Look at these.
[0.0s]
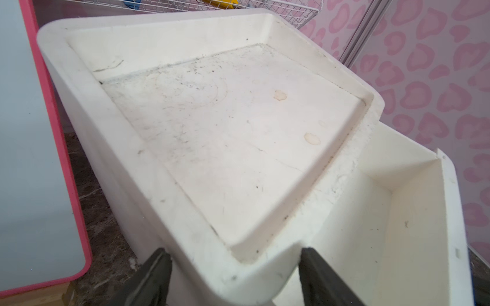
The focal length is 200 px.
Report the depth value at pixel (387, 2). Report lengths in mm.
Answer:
557
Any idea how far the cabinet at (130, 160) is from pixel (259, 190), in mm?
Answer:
74
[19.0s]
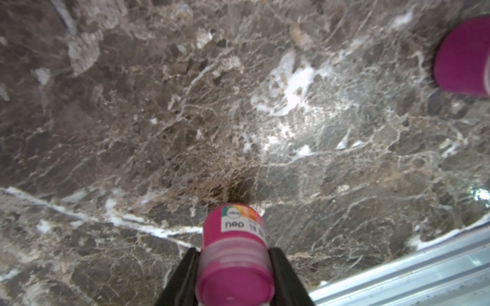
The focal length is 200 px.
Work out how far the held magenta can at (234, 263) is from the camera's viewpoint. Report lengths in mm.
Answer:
73
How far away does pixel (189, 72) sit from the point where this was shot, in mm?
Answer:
89
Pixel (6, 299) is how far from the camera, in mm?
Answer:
125
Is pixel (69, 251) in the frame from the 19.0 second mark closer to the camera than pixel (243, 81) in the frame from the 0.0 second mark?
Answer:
Yep.
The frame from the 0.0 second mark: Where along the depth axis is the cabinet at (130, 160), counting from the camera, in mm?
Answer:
85
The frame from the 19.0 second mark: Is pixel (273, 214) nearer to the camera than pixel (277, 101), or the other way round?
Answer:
pixel (277, 101)
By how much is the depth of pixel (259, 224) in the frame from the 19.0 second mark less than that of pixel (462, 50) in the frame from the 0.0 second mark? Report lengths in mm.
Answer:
389
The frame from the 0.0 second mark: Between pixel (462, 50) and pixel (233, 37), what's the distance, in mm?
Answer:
592
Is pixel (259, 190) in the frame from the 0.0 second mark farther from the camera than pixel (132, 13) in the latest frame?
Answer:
Yep.
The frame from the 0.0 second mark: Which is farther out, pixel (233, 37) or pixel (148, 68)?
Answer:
pixel (233, 37)
